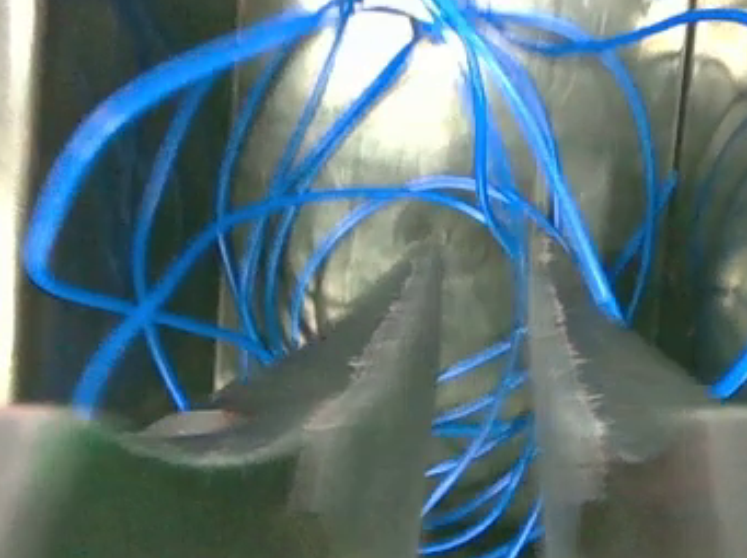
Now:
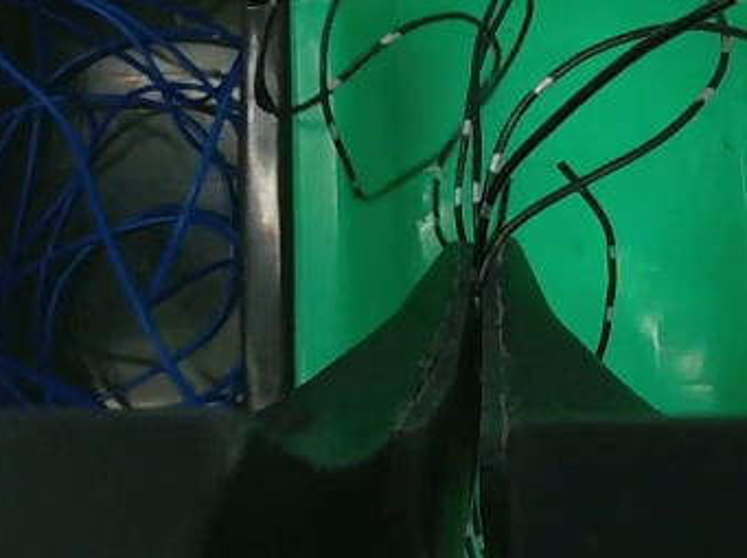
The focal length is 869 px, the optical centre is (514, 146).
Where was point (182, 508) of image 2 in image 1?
on the gripper
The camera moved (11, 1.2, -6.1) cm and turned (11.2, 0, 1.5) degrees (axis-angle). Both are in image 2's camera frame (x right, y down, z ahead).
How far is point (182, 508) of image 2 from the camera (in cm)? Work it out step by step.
Same point in image 1: it moves with the camera, so can't triangulate
Depth by eye ≈ 3.2 cm
